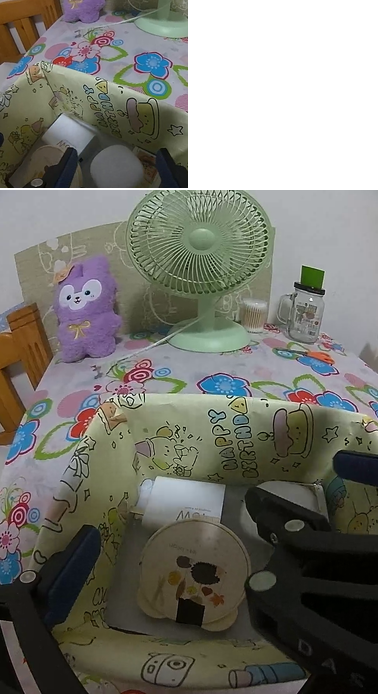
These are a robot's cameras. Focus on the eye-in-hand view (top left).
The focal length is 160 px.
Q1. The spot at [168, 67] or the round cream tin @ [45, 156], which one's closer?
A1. The round cream tin @ [45, 156]

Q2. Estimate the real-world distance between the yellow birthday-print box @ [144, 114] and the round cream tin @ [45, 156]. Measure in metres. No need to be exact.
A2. ~0.12 metres

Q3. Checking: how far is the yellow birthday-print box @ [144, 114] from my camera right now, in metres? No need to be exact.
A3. ~0.13 metres

